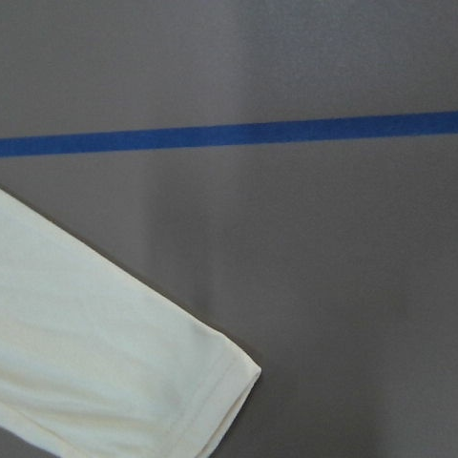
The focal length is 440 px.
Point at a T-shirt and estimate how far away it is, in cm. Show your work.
Location: (64, 334)
Endpoints: (0, 427), (109, 261)
Apparent span = sqrt((109 - 0)**2 + (427 - 261)**2) = 199 px
Real span ~ 10.7 cm
Distance from the camera = focal length * real span / apparent span = 440 * 10.7 / 199 = 23.7 cm
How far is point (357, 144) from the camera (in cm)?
20.8
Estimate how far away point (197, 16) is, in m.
0.219
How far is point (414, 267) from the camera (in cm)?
20.5
